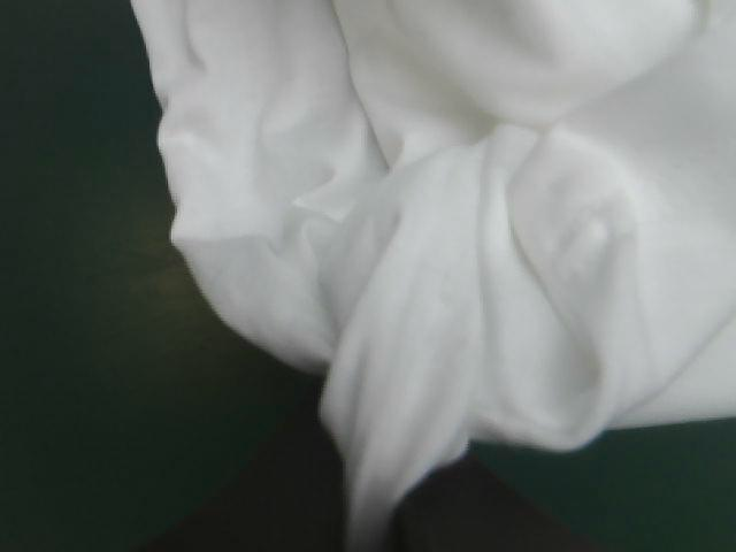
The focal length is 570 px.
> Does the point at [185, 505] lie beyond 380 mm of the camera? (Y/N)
N
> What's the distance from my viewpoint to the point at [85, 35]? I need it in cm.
Maybe 16.4 cm.
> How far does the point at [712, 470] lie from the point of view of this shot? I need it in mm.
I'd say 180 mm.
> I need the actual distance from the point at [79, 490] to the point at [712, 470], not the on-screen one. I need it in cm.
About 20.6 cm.
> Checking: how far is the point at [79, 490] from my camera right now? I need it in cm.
19.4 cm or so.
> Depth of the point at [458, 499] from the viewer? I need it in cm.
That's 6.9 cm.
